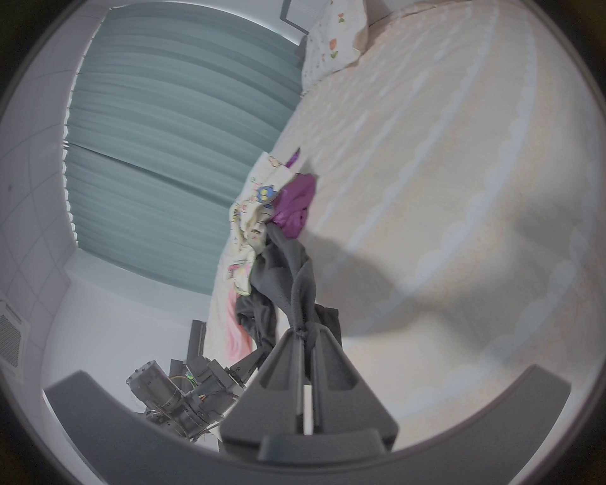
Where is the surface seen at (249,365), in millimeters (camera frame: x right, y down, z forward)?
(-78, 181, 201)

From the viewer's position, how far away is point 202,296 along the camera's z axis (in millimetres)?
2357

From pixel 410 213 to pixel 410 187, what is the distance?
28 mm

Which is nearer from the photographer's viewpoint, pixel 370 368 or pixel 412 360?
pixel 412 360

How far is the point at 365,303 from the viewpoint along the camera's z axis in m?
0.138

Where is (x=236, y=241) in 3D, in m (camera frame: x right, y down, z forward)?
(-0.160, -0.002, 0.381)

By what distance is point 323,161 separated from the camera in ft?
0.984

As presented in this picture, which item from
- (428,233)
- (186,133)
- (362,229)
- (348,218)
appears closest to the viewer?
(428,233)

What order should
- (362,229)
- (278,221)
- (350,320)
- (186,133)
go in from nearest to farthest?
(350,320)
(362,229)
(278,221)
(186,133)

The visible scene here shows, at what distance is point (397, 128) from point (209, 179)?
163.8 cm

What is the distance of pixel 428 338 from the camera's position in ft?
0.279

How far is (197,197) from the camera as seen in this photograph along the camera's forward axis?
4.729ft

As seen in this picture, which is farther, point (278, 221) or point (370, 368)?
point (278, 221)

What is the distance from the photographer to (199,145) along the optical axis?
1158 millimetres

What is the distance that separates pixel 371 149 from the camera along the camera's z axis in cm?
19.4

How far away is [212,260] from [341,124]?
2203 millimetres

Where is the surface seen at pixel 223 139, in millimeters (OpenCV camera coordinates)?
(-681, -892, 1189)

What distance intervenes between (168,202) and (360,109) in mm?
1906

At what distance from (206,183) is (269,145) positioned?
2.300 feet

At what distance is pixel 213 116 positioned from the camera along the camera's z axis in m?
1.043

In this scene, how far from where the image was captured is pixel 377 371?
0.341 feet

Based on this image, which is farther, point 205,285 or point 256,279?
point 205,285

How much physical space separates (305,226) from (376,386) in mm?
237
